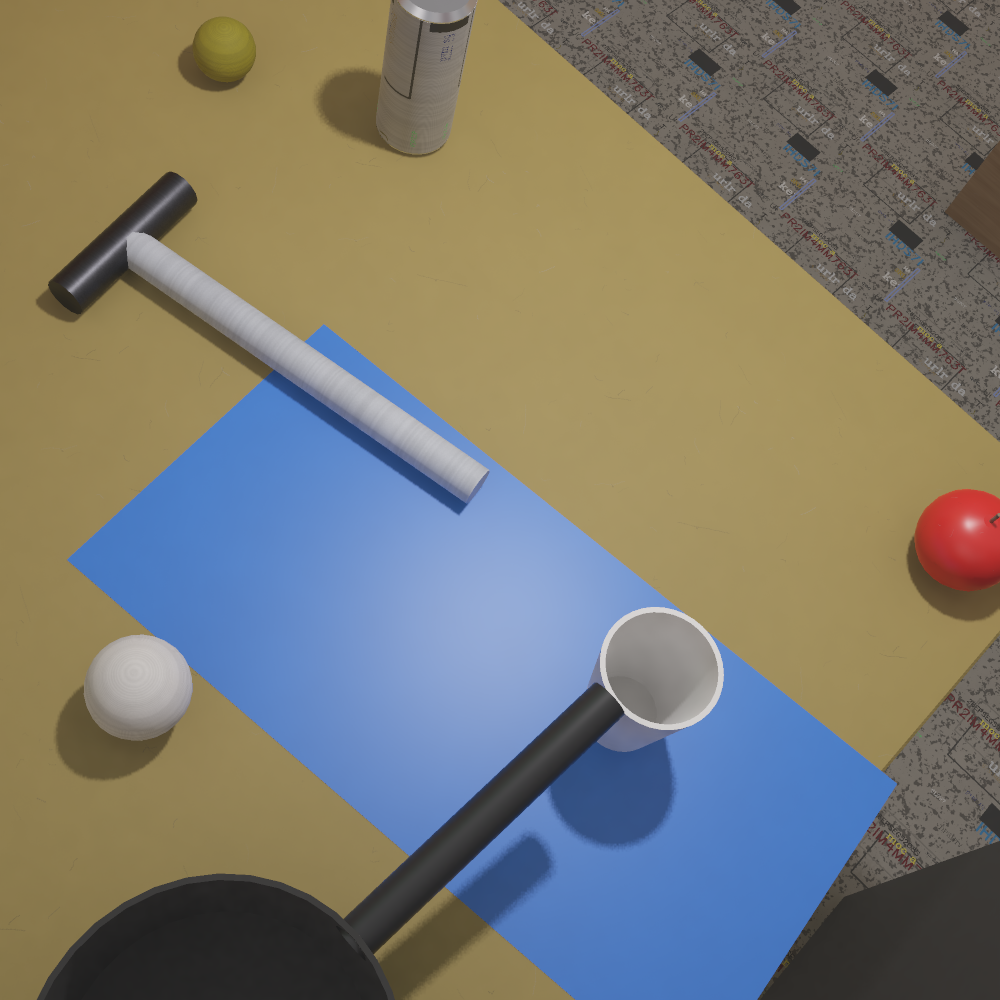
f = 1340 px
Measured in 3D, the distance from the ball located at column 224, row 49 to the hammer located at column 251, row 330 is 21.1 cm.
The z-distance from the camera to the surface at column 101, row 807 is 72.4 cm.
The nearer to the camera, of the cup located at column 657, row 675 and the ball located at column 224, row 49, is the cup.
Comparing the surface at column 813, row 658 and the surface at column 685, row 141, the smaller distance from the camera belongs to the surface at column 813, row 658.
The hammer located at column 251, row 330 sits 83.1 cm from the camera.
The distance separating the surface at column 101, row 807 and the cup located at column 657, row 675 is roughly 31.9 cm.
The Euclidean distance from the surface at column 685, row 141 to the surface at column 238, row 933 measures 159.9 cm.
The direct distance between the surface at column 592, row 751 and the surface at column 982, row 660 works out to 114.1 cm.
